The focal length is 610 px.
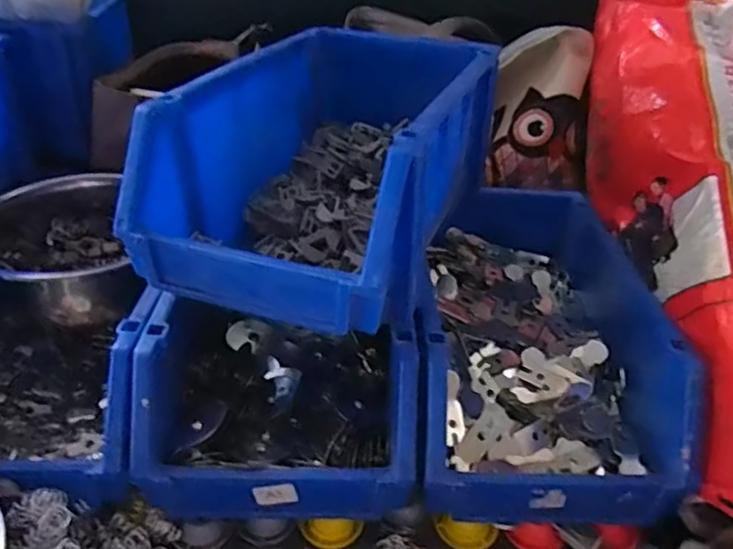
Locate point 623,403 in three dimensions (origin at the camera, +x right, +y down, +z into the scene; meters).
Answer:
(0.220, 0.110, 0.523)

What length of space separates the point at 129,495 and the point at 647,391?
410mm

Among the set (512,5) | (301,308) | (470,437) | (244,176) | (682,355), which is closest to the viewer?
(301,308)

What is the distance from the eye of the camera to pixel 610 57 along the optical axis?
66.1cm

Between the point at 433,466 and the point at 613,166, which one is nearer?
the point at 433,466

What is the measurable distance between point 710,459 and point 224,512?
0.352 meters

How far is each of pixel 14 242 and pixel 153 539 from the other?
31.8cm

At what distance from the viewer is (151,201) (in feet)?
1.429

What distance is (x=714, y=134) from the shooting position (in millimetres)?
541

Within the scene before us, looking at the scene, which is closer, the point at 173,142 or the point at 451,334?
the point at 173,142

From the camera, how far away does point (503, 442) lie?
49.2cm

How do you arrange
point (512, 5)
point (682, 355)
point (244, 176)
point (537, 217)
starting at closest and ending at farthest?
point (682, 355), point (244, 176), point (537, 217), point (512, 5)

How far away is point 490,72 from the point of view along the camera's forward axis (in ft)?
1.869

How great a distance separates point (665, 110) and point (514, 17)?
402 millimetres

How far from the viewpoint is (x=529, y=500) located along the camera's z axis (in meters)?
0.446

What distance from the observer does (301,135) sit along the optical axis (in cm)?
65.8

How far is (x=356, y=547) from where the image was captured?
0.466 metres

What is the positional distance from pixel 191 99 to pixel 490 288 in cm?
35.3

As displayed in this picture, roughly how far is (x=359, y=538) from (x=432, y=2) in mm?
725

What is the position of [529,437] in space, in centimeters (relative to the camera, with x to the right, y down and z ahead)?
(13.4, 13.4, 50.2)

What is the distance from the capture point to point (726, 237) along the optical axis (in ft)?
1.531

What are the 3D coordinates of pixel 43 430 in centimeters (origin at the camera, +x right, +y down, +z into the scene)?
(-27.3, 13.2, 52.1)
